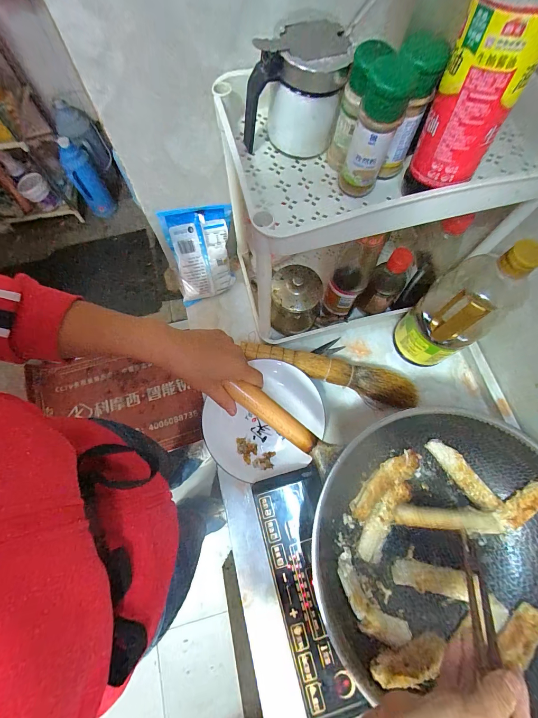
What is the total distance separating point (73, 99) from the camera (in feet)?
4.211

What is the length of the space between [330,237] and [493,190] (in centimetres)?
16.0

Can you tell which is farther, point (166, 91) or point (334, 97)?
point (166, 91)

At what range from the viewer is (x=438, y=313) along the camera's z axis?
431 millimetres

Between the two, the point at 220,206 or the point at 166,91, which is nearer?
the point at 166,91

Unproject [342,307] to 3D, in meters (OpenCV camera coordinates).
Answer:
(0.127, -0.089, 0.524)

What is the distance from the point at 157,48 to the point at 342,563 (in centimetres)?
61.1

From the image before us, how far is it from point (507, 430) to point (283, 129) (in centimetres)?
43.5

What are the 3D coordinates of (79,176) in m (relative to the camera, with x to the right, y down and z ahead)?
(-0.882, -0.848, 1.402)

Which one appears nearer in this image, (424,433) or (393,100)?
(393,100)

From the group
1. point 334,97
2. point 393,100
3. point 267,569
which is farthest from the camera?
point 267,569

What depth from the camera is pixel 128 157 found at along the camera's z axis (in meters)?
0.401

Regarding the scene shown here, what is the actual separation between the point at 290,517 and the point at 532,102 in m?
0.577

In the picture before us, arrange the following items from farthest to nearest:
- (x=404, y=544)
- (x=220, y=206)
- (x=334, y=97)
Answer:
(x=220, y=206) → (x=404, y=544) → (x=334, y=97)

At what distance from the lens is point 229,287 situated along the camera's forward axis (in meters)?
0.589

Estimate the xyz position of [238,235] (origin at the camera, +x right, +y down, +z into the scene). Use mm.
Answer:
(-56, -226, 551)

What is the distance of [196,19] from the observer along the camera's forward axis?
289mm

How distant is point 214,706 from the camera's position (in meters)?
0.916

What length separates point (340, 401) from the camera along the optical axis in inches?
20.63

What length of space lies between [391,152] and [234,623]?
1299 millimetres

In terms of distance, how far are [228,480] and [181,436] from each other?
80.7cm

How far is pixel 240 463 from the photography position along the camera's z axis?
0.479 m

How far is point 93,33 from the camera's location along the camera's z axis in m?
0.288
